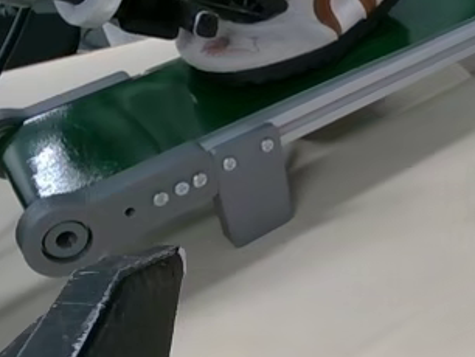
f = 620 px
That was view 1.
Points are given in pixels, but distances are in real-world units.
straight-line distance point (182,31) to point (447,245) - 175 mm
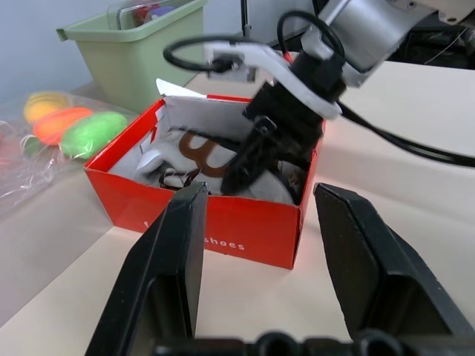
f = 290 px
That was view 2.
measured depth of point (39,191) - 363 mm
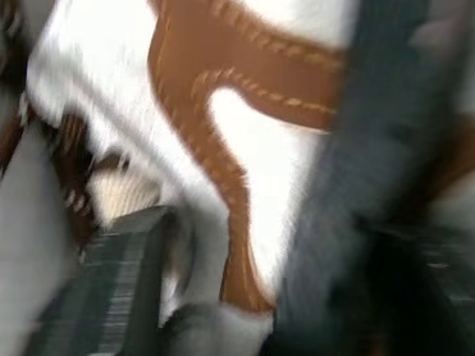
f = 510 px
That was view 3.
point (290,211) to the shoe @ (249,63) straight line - 29 mm
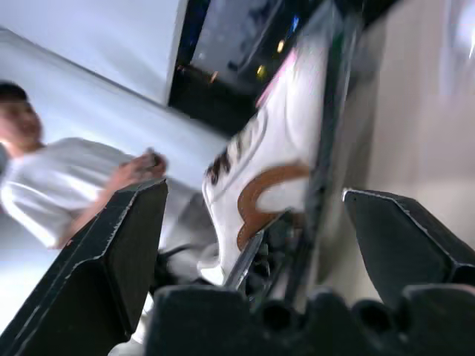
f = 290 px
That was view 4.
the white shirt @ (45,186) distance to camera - 1114 mm
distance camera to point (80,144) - 1238 mm
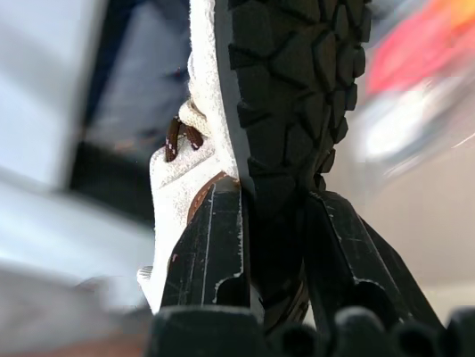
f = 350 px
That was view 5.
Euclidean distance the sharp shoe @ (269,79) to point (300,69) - 8 mm
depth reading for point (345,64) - 92 mm
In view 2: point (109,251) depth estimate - 294 mm
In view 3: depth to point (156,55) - 108 mm
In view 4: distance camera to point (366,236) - 92 mm
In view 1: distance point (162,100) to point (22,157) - 76 mm
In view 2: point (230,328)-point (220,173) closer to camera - point (230,328)
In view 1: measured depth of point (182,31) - 323 mm
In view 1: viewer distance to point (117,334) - 73 mm
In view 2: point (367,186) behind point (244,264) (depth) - 64 mm
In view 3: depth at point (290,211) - 90 mm
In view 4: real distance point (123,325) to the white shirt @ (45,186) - 1257 mm
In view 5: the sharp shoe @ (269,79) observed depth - 76 mm
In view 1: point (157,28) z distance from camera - 316 mm
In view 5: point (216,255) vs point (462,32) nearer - point (216,255)
